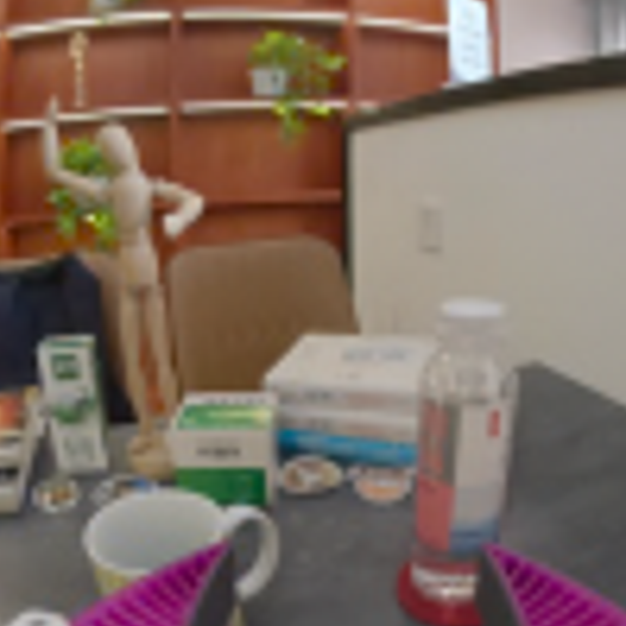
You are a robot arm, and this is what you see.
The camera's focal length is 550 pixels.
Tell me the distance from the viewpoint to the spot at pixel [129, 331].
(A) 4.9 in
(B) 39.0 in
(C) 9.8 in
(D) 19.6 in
(D)
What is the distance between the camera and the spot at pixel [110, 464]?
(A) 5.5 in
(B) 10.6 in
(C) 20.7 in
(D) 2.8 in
(C)
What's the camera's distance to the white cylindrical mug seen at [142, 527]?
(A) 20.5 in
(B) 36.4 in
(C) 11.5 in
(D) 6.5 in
(C)
